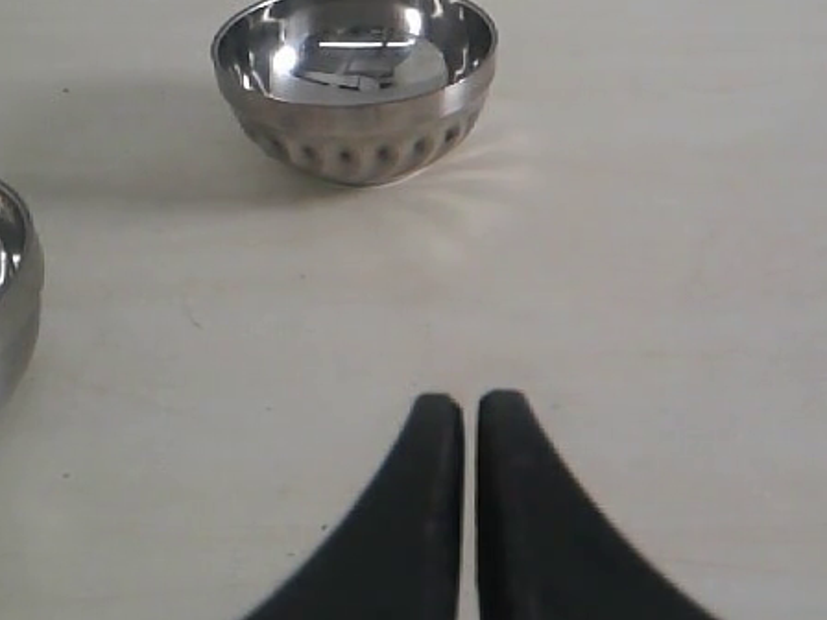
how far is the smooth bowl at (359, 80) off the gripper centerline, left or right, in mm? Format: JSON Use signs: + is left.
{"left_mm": 56}
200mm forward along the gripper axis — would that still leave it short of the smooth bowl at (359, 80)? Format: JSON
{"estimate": true}
